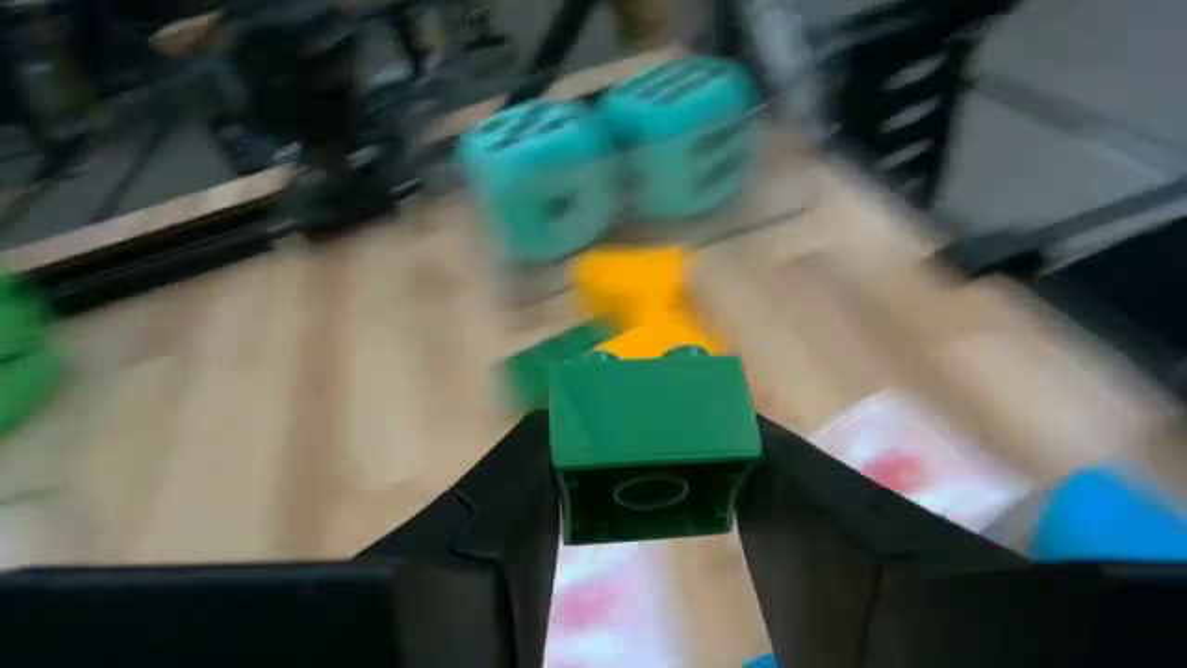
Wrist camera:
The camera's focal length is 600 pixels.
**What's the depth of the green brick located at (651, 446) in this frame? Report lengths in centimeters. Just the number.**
8.7

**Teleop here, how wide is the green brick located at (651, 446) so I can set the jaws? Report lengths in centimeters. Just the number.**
3.1

